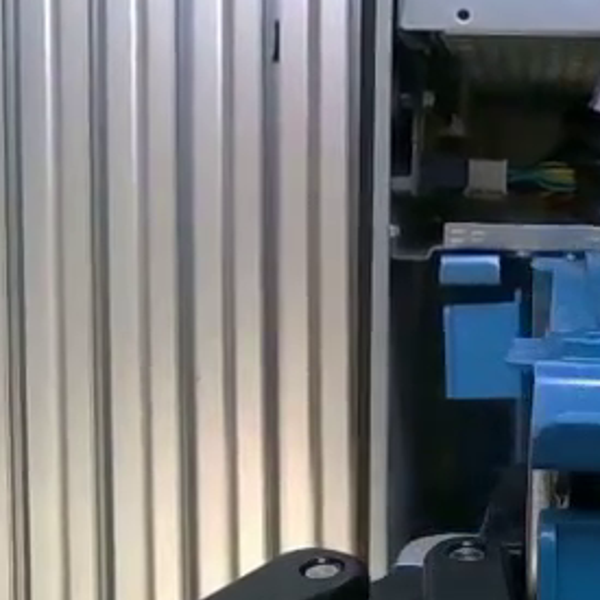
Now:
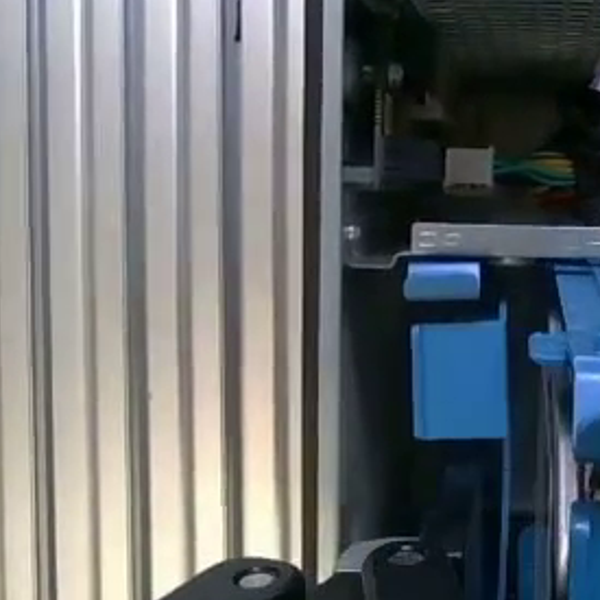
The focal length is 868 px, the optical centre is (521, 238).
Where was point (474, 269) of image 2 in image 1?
[495, 260]
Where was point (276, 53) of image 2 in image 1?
[310, 72]
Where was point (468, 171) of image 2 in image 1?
[486, 179]
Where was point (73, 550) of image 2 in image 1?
[129, 514]
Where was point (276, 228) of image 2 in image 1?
[310, 227]
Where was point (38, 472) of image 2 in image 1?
[98, 444]
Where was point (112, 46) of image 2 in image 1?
[165, 66]
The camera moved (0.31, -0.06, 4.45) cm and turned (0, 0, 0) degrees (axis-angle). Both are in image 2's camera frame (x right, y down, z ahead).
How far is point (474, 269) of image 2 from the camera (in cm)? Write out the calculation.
Match in image 1: (495, 260)
Lens distortion: small
With the camera's turn undone = (495, 260) rotated by (0, 0, 0) degrees = (495, 260)
Shift in x = 495 − 474 = 21 px
Pixels from centre = 495 − 521 = -26 px
Depth = (focal length × move right − pixels from centre × move ahead) ÷ shift = (868 × 0.31 − (-26) × 4.45) ÷ 21 = (269.08 − (-115.7)) ÷ 21 = 384.78 ÷ 21 = 18.3 cm
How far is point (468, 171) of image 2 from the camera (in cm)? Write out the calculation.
Match in image 1: (486, 179)
Lens distortion: small
With the camera's turn undone = (486, 179) rotated by (0, 0, 0) degrees = (486, 179)
Shift in x = 486 − 468 = 18 px
Pixels from centre = 486 − 521 = -35 px
Depth = (focal length × move right − pixels from centre × move ahead) ÷ shift = (868 × 0.31 − (-35) × 4.45) ÷ 18 = (269.08 − (-155.75)) ÷ 18 = 424.83 ÷ 18 = 23.6 cm
